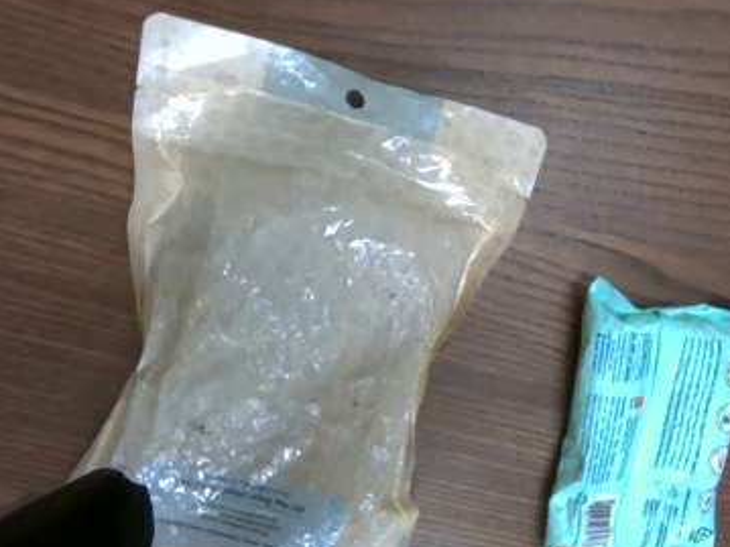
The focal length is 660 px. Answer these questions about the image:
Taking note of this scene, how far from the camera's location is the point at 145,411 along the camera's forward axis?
25.2cm

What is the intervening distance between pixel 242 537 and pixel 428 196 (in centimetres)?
14.9

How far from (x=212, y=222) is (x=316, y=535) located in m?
0.12

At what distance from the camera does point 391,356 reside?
25.5 cm

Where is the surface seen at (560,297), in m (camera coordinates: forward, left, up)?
(0.286, -0.087, -0.011)

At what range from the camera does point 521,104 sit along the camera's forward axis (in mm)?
281

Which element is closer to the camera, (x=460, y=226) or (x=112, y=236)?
(x=460, y=226)

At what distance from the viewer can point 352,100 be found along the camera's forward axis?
25.9cm

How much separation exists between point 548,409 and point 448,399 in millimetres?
46

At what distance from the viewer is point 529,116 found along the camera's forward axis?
281 millimetres

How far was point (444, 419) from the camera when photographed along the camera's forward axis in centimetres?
29.1

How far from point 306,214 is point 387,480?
0.354 feet

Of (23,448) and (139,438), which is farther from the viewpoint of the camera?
(23,448)

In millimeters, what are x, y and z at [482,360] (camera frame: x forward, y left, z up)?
(289, -53, -39)

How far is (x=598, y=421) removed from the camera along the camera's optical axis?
26.6cm

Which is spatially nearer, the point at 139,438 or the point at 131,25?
the point at 139,438

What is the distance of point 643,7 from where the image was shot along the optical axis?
277 mm

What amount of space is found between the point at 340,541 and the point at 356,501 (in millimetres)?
17

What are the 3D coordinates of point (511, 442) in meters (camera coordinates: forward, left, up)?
(0.291, -0.066, -0.076)

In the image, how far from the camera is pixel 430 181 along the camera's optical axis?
0.26m
